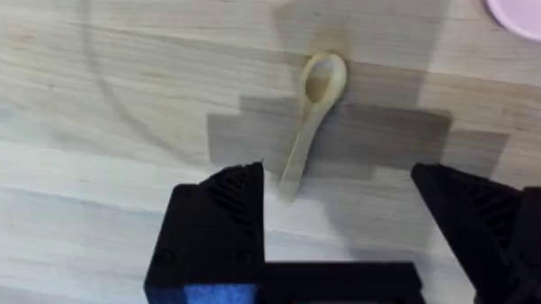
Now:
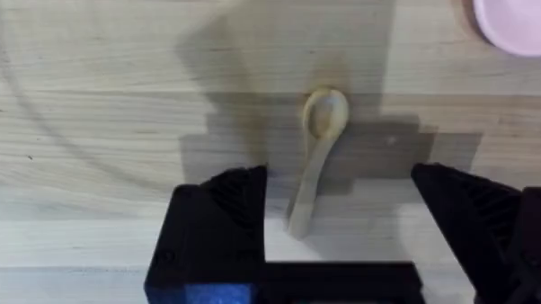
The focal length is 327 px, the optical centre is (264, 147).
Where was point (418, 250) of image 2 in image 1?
[406, 237]
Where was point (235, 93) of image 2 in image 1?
[239, 46]
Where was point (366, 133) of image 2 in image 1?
[363, 105]
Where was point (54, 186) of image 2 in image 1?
[69, 117]
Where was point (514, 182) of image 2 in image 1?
[514, 180]
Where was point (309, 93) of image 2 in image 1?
[310, 56]
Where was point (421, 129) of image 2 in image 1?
[419, 109]
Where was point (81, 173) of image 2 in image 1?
[93, 107]
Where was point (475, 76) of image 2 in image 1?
[482, 59]
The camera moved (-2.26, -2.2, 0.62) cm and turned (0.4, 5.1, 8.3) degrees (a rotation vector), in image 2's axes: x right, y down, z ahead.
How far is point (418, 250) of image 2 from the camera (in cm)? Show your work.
Match in image 1: (406, 237)
Lens distortion: small
Without the rotation = (406, 237) rotated by (-0.4, -5.1, -8.3) degrees = (384, 218)
Disparity in x = 384 - 418 = -34 px
Pixels from centre = 384 - 264 = 120 px
Depth = (focal length * move right - pixels from centre * move ahead) / disparity = (327 * (-2.26) - 120 * 0.62) / (-34) = (-739.02 - 74.4) / (-34) = -813.42 / (-34) = 23.9 cm
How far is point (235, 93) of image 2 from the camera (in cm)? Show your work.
Match in image 1: (239, 46)
Lens distortion: small
Without the rotation = (239, 46) rotated by (-0.4, -5.1, -8.3) degrees = (195, 54)
Disparity in x = 195 - 235 = -40 px
Pixels from centre = 195 - 264 = -69 px
Depth = (focal length * move right - pixels from centre * move ahead) / disparity = (327 * (-2.26) - (-69) * 0.62) / (-40) = (-739.02 - (-42.78)) / (-40) = -696.24 / (-40) = 17.4 cm
